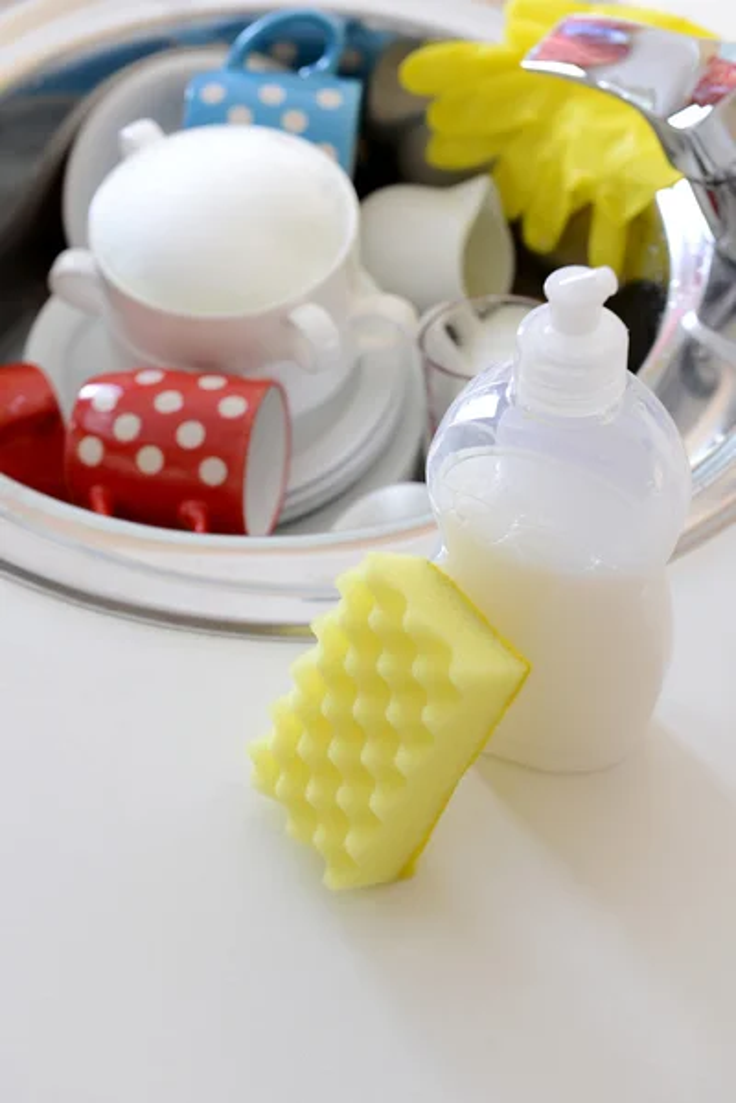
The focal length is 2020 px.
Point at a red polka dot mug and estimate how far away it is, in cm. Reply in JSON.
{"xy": [181, 451], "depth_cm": 78.7}
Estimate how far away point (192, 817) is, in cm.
66.8
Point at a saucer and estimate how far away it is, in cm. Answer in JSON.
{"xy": [310, 464], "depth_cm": 87.8}
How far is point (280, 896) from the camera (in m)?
0.652
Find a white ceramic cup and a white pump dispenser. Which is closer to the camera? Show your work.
White ceramic cup: at (227, 260), depth ≈ 82.6 cm
White pump dispenser: at (567, 526), depth ≈ 62.5 cm
Compare the depths: 62.5 < 82.6
Closer to the camera: white pump dispenser
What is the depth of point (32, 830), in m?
0.664
